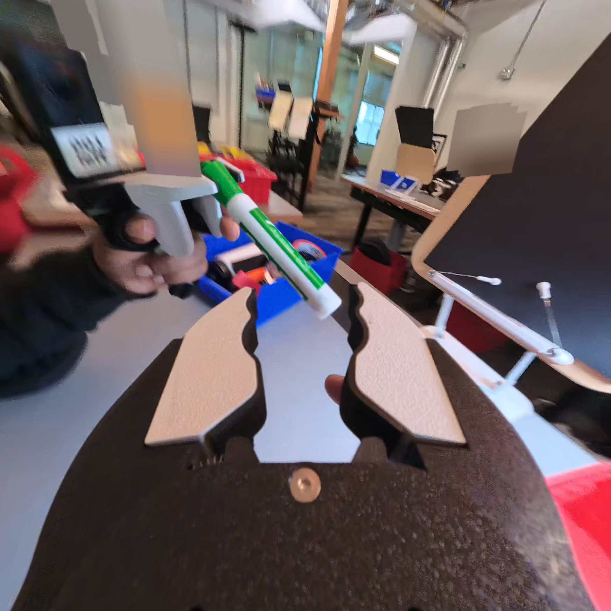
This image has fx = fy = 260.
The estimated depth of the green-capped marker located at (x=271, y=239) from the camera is 0.5 ft.
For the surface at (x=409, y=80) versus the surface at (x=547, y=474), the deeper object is the surface at (x=409, y=80).
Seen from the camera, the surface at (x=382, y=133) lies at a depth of 15.3 ft.
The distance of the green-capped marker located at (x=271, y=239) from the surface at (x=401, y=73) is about 18.6 ft.
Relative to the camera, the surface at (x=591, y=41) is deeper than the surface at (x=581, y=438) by 5.1 ft.
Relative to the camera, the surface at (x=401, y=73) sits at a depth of 13.6 ft.
